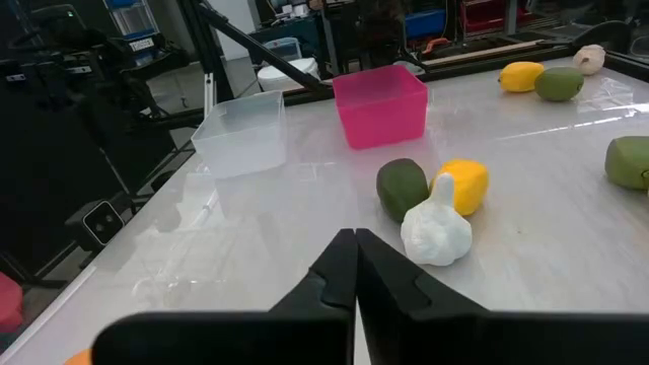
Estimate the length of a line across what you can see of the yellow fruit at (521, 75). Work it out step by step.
Physical span ~ 4.6 cm
Edges: (521, 62), (521, 91)
Apparent span = 91 - 62 = 29 px
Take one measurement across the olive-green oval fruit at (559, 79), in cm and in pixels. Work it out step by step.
Physical span ~ 4.9 cm
Edges: (559, 67), (559, 100)
Apparent span = 100 - 67 = 33 px
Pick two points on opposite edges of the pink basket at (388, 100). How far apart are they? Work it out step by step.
Physical span ~ 11.5 cm
Edges: (339, 115), (427, 96)
Apparent span = sqrt((427 - 339)**2 + (115 - 96)**2) = 90 px
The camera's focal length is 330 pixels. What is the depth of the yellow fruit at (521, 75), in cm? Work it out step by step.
Depth = focal length * physical span / apparent span = 330 * 4.6 / 29 = 52.3 cm
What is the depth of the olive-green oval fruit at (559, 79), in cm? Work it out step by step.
Depth = focal length * physical span / apparent span = 330 * 4.9 / 33 = 49.0 cm
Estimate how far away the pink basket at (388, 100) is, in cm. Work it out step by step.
Depth = focal length * physical span / apparent span = 330 * 11.5 / 90 = 42.2 cm
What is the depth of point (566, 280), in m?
0.229
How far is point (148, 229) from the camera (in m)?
0.405
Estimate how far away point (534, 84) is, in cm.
49.4
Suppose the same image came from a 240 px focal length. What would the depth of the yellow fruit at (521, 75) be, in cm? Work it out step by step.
Depth = focal length * physical span / apparent span = 240 * 4.6 / 29 = 38.1 cm
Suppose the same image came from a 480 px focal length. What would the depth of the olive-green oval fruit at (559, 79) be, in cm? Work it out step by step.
Depth = focal length * physical span / apparent span = 480 * 4.9 / 33 = 71.3 cm
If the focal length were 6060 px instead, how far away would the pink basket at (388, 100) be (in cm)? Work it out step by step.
Depth = focal length * physical span / apparent span = 6060 * 11.5 / 90 = 774.3 cm
